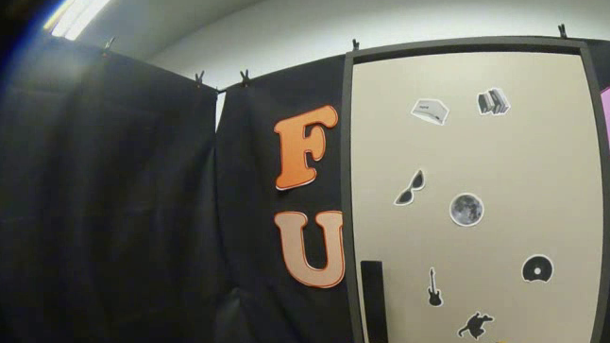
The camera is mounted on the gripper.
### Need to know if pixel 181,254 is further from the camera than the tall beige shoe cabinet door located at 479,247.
Yes

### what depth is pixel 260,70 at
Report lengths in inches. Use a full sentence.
Pixel 260,70 lies at roughly 56.5 inches from the camera.

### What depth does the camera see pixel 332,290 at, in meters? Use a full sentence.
From the viewpoint of this photo, pixel 332,290 is 0.952 meters away.

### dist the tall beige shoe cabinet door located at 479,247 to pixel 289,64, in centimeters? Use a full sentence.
The estimated distance from pixel 289,64 to the tall beige shoe cabinet door located at 479,247 is 128.2 centimeters.

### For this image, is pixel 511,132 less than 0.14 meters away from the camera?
No

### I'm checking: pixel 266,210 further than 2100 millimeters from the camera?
No

